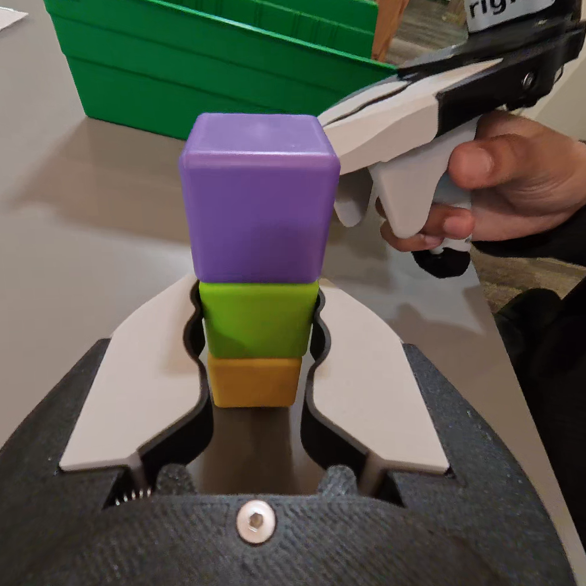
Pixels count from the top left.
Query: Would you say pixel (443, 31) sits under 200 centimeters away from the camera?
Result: no
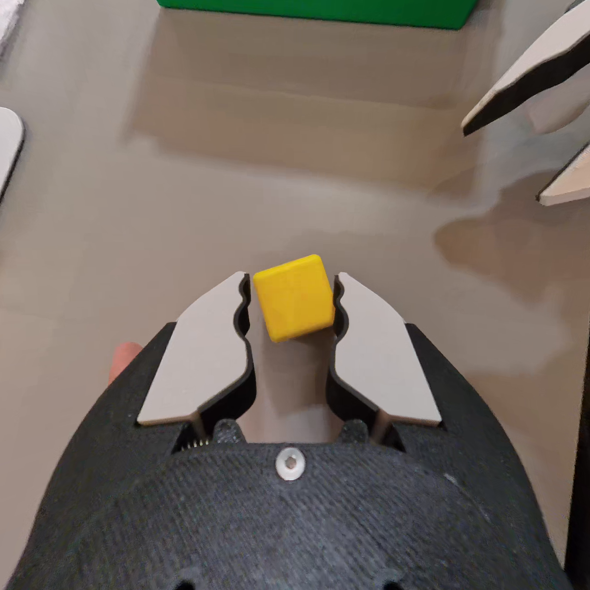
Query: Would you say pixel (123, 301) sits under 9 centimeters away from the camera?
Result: no
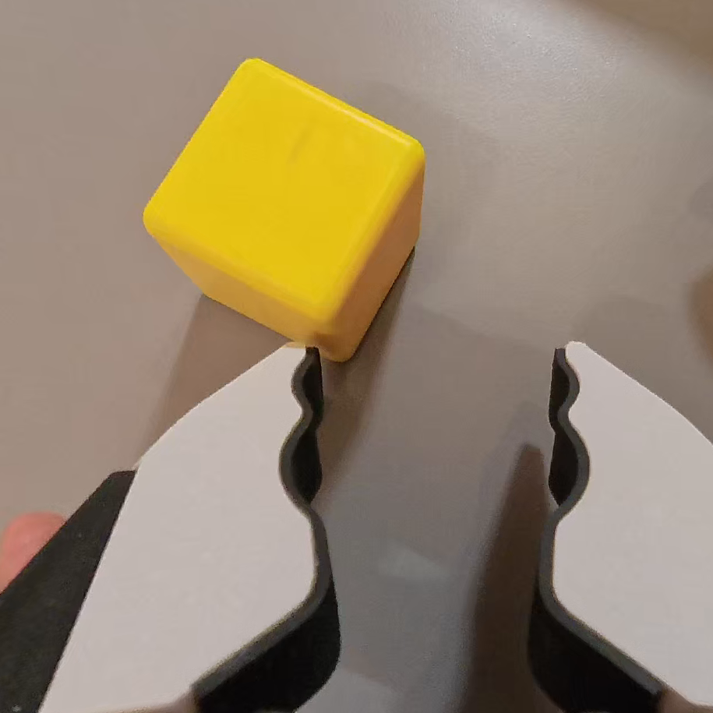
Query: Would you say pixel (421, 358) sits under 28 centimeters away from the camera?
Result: yes
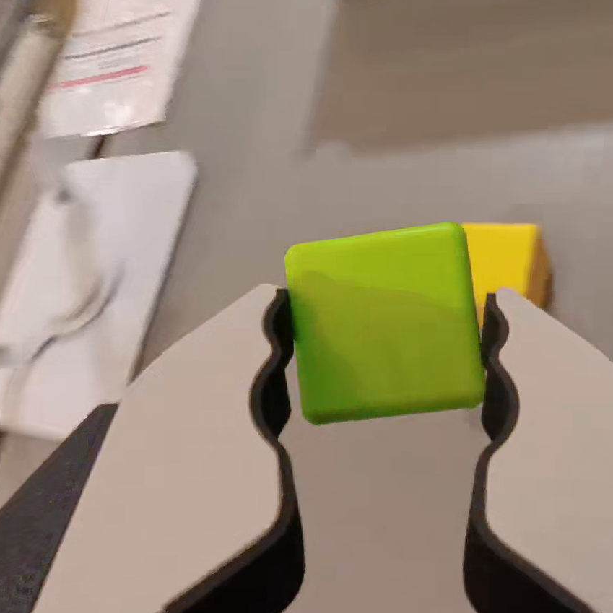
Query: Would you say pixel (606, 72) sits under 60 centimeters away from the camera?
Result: yes
